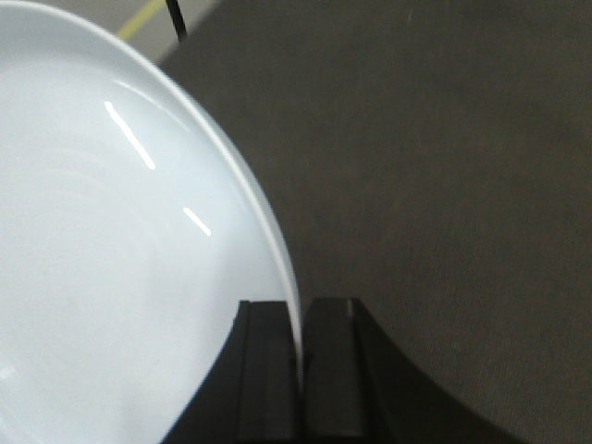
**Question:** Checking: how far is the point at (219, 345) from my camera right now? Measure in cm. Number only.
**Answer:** 14.6

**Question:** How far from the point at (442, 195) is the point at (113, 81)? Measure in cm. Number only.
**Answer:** 40.5

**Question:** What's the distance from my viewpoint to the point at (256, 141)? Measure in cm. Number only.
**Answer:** 58.1

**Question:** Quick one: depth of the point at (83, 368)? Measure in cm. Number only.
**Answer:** 16.3

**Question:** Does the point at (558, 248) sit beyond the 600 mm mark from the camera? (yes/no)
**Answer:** No.

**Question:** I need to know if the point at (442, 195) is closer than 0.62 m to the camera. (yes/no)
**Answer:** Yes.

